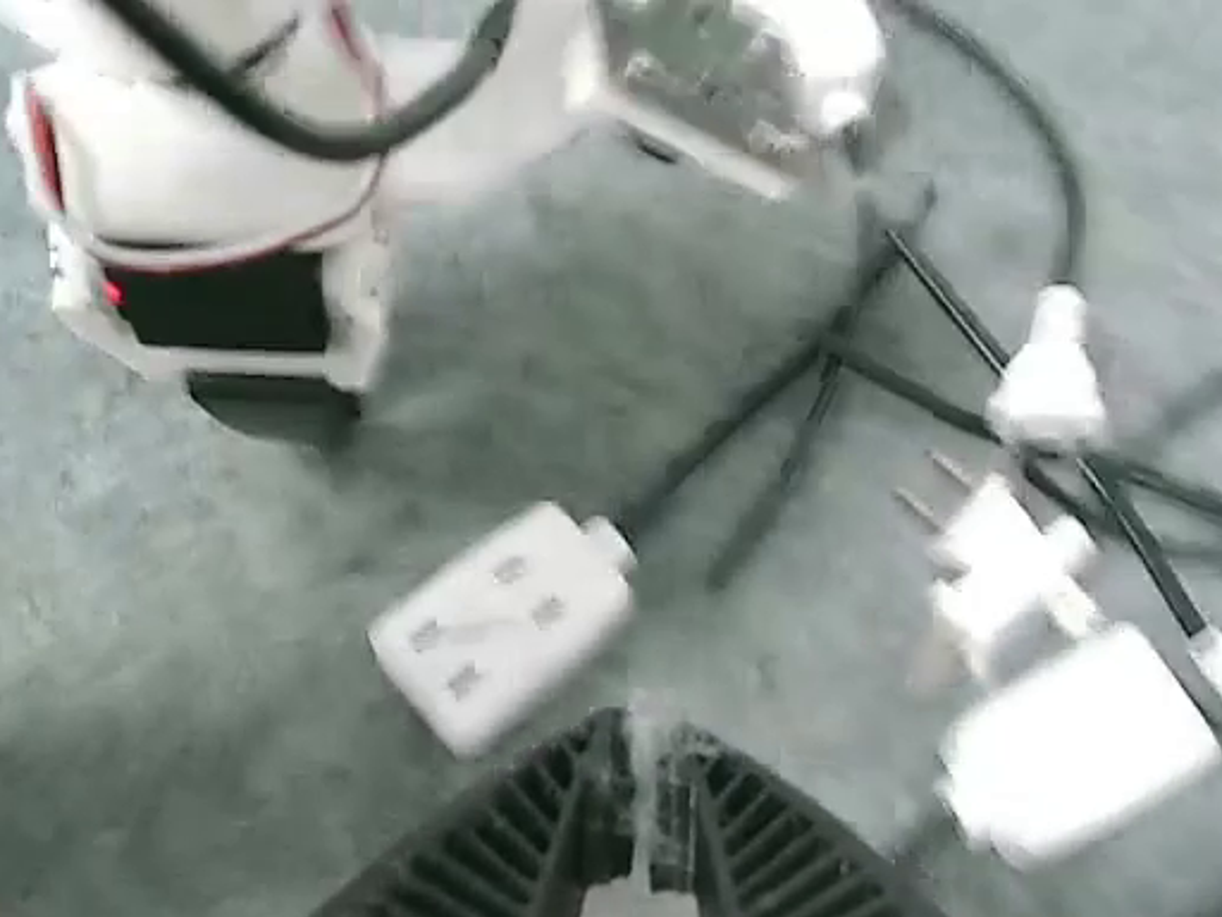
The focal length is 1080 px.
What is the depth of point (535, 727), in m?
0.239
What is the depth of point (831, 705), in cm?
24.5
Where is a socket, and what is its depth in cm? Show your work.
Position in the image: (502, 629)
Opposite edges: (409, 703), (616, 530)
Span in pixels = sqrt((616 - 409)**2 + (703 - 530)**2) = 270 px
Real span ~ 5.8 cm
Distance from the camera = focal length * real span / span in pixels = 1080 * 5.8 / 270 = 23.2 cm
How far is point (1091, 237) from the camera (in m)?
0.290
